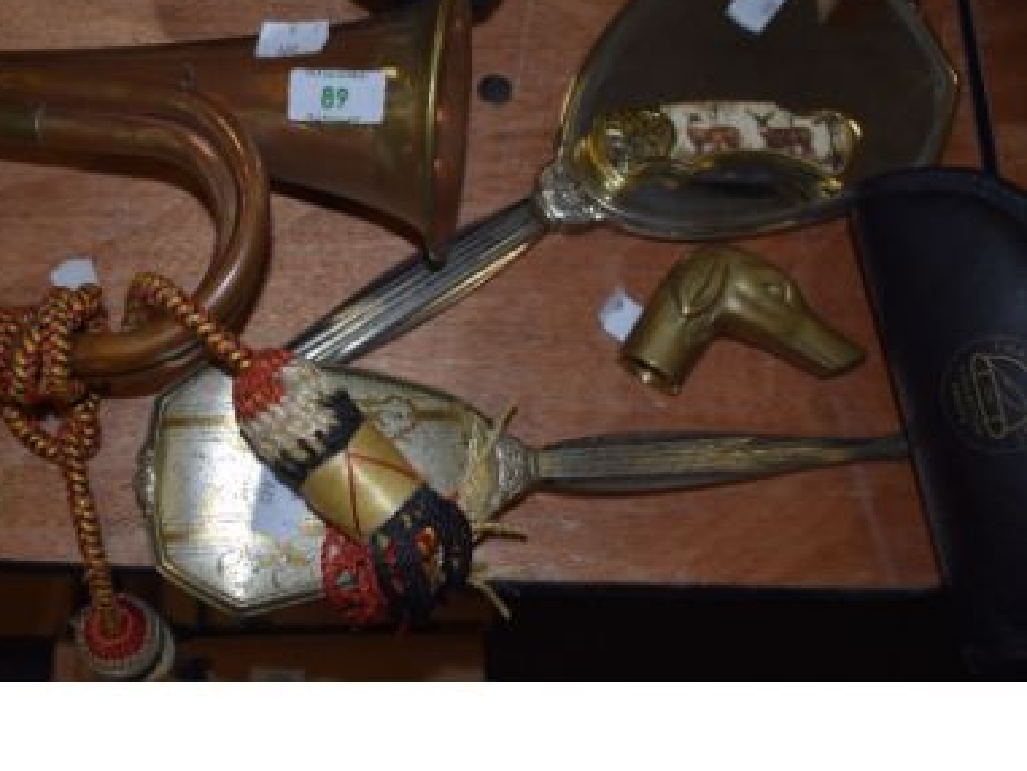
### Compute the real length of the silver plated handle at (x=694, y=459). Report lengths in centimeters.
14.3

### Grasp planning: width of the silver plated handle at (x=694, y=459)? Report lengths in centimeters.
2.1

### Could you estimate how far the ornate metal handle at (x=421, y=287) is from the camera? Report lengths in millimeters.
713

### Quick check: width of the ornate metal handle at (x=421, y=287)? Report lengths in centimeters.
2.4

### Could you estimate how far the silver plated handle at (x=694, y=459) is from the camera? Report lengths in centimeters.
68.3

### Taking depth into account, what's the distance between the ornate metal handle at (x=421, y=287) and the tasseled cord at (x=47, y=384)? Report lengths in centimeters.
16.0

